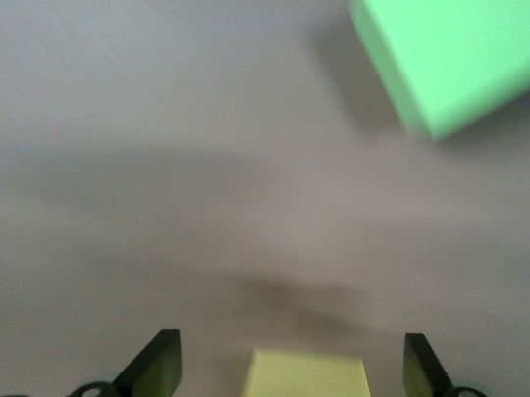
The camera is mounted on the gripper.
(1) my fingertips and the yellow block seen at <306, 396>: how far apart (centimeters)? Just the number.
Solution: 3.5
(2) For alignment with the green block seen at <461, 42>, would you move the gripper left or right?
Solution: right
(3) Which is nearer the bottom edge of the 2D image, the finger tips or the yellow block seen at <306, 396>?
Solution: the yellow block seen at <306, 396>
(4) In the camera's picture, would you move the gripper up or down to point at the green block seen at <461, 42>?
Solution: up
